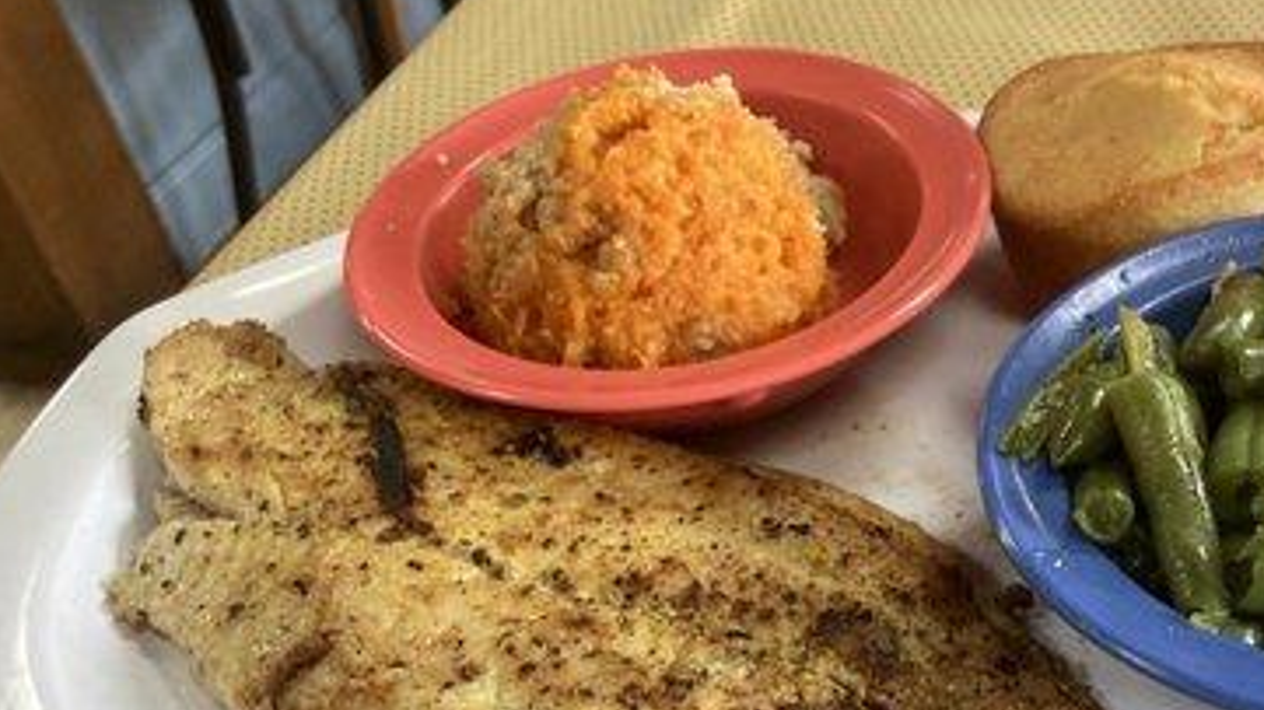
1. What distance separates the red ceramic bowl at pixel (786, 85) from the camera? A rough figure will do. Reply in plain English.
48 centimeters or so.
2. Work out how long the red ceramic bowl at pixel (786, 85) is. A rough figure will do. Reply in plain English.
It comes to about 12 centimeters.
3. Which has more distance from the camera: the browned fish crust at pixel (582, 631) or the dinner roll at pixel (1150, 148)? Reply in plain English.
The dinner roll.
